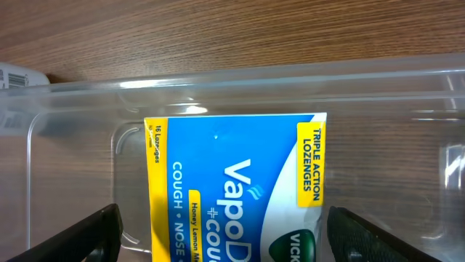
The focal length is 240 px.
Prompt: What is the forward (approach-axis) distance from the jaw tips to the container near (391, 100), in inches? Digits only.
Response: 3.0

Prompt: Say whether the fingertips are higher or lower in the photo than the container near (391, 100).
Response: lower

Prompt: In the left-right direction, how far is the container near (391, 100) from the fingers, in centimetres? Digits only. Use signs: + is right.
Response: 10.5

